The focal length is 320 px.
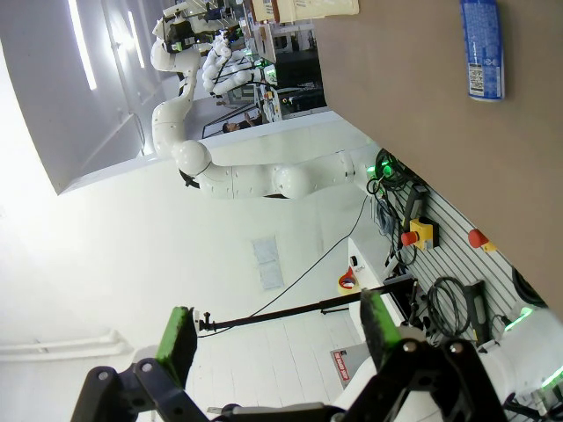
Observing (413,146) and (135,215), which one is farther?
(135,215)

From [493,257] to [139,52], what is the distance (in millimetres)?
6012

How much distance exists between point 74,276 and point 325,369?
2.48m

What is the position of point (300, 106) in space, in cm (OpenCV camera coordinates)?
(24.9, -144.3, 397.3)

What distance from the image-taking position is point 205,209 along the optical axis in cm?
226.1

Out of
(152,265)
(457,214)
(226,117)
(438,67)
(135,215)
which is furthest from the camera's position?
(226,117)

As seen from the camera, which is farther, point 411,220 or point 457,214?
point 411,220

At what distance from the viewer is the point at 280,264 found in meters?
2.66

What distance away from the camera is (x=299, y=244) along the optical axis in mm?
2583

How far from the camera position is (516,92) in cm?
30.2

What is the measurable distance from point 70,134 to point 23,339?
2.64 meters

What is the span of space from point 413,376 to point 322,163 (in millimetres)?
947

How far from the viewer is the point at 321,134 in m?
2.07

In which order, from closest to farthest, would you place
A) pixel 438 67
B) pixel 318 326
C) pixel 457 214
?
pixel 438 67
pixel 457 214
pixel 318 326

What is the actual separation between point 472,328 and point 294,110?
3.71 m

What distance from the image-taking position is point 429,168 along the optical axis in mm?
576

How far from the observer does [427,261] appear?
3.111 ft

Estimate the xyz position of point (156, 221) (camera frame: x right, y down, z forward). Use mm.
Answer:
(-935, 38, 2239)

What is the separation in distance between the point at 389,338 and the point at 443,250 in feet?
2.75

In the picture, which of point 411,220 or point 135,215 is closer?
point 411,220

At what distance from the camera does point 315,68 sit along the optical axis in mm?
3035

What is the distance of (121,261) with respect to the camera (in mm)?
2372

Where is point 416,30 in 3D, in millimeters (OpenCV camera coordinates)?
(243, -335, 462)
